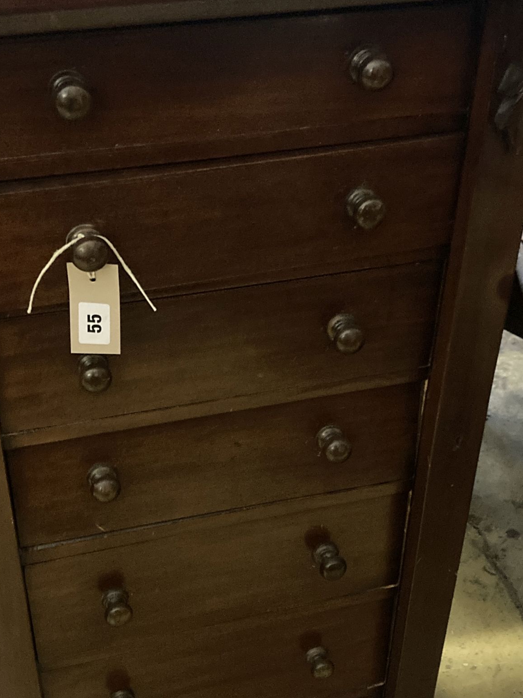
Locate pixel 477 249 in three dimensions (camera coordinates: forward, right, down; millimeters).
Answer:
(820, 186, -86)

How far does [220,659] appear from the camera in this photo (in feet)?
3.38

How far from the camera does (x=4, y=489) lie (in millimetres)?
813

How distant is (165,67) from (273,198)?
0.46 ft

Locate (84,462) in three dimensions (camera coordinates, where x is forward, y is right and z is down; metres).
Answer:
(0.84, -0.16, 0.10)

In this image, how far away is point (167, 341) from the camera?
0.80 meters

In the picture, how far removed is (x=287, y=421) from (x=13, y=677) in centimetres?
38

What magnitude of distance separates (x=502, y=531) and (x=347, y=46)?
4.15 ft

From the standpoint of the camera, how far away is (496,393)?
82.5 inches

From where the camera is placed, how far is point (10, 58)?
63 cm

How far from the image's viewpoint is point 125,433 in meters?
0.84

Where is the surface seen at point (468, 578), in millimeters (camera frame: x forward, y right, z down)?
(1661, 365, 407)

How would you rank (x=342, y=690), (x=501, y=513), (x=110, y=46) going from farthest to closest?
(x=501, y=513) → (x=342, y=690) → (x=110, y=46)

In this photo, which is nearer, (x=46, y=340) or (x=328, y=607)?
(x=46, y=340)

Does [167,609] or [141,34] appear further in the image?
[167,609]

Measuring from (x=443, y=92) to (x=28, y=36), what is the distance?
32 cm

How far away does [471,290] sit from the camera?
84 cm

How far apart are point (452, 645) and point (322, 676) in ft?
1.79

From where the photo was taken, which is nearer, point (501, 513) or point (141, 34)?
point (141, 34)

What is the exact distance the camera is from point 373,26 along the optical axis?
70 cm

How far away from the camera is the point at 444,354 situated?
0.87 meters

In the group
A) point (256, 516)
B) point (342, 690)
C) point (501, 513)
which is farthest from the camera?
point (501, 513)

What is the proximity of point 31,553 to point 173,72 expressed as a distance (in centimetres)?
47
